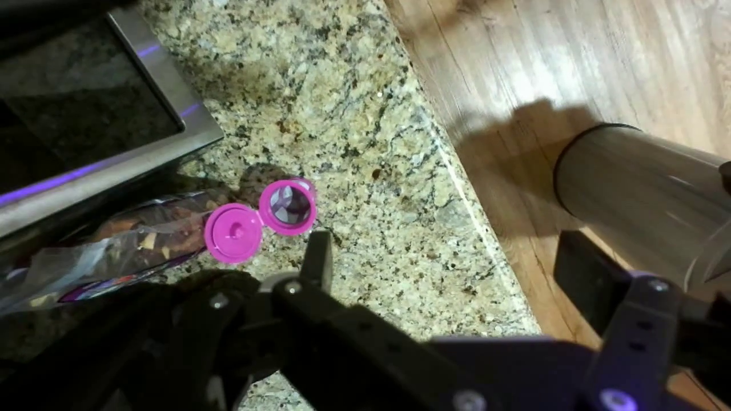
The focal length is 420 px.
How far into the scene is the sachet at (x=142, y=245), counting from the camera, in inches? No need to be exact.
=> 12
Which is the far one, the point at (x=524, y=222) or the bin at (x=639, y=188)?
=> point at (x=524, y=222)
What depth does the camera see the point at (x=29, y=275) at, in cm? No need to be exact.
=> 21
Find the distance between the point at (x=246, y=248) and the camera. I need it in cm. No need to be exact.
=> 38
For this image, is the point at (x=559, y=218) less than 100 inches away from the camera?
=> Yes.
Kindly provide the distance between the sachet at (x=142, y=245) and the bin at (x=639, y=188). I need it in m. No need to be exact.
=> 1.00
